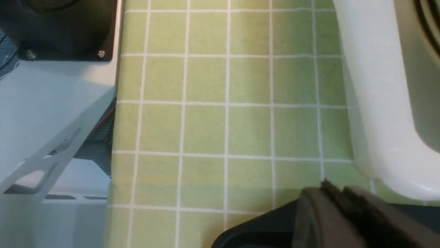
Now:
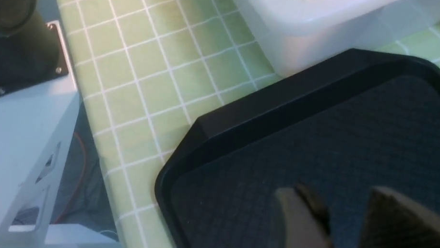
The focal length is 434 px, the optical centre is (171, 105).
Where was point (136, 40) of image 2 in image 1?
[202, 50]
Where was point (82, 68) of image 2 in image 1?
[128, 61]
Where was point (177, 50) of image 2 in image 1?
[246, 82]
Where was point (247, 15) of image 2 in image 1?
[349, 75]
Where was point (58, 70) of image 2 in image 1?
[101, 53]
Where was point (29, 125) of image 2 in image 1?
[51, 101]
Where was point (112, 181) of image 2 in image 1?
[113, 219]
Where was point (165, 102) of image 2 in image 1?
[207, 144]
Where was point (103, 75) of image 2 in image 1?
[149, 81]
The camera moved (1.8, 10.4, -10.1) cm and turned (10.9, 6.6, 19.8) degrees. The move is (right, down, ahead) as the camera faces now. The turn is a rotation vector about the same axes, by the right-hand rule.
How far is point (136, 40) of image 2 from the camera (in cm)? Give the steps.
Same point in image 1: (202, 50)
Lens distortion: small
With the camera's turn undone = (202, 50) rotated by (-10.9, -6.6, -19.8) degrees = (147, 133)
Parallax in y = 133 - 40 = 93 px
Pixels from centre = 133 - 105 = 28 px
Depth = (focal length × move down - pixels from centre × move ahead) / parallax = (434 × 10.4 - 28 × (-10.1)) / 93 = (4513.6 - (-282.8)) / 93 = 4796.4 / 93 = 51.6 cm
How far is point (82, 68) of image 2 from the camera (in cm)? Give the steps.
Same point in image 1: (128, 61)
Lens distortion: small
With the camera's turn undone = (128, 61) rotated by (-10.9, -6.6, -19.8) degrees = (79, 169)
Parallax in y = 169 - 68 = 101 px
Pixels from centre = 169 - 105 = 64 px
Depth = (focal length × move down - pixels from centre × move ahead) / parallax = (434 × 10.4 - 64 × (-10.1)) / 101 = (4513.6 - (-646.4)) / 101 = 5160 / 101 = 51.1 cm
